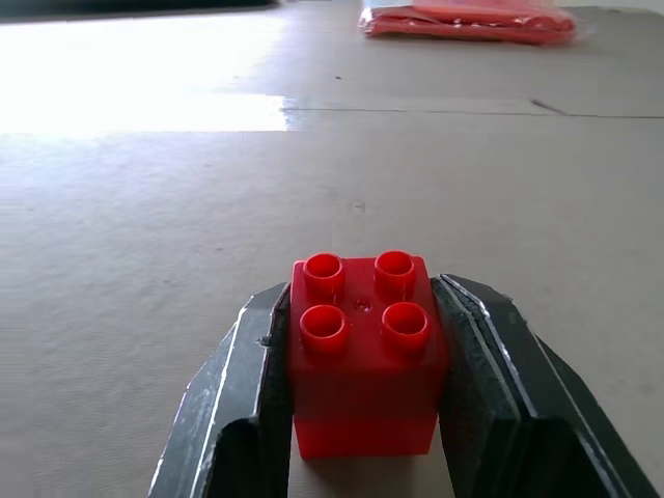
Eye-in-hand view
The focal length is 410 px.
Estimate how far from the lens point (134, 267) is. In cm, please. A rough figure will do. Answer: 14
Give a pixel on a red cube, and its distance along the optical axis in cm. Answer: (363, 353), 7 centimetres
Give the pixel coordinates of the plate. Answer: no plate in view
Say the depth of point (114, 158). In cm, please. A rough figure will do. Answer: 20
